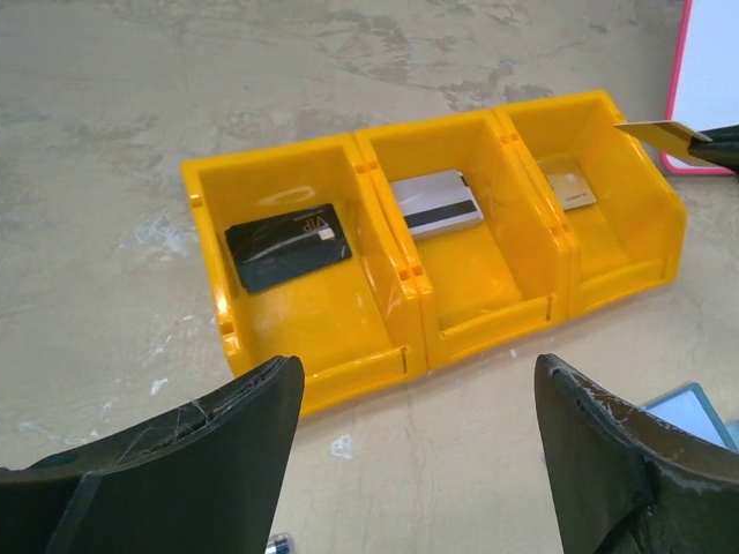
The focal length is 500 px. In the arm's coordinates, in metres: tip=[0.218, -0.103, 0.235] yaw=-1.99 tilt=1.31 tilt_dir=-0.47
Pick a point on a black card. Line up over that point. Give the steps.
Black card: pixel (286, 245)
Going straight down, the gripper lands at: (366, 463)
Error right in the image ≈ -0.076 m
Error up in the image ≈ 0.161 m
Image right, in the arm's axes = (cos(yaw), sin(yaw)) = (cos(-1.99), sin(-1.99)) = (-0.407, -0.913)
Image up, in the arm's axes = (-sin(yaw), cos(yaw)) = (0.913, -0.407)
Move = error right × image right + error up × image up = -0.076 × (-0.407, -0.913) + 0.161 × (0.913, -0.407) = (0.178, 0.004) m
Goal = tip + move = (0.218, -0.103) + (0.178, 0.004) = (0.396, -0.099) m
Length of the move = √(0.178² + 0.004²) = 0.178 m
Lined up to begin with (within 0.02 m)? 0.178 ≥ 0.02, so no
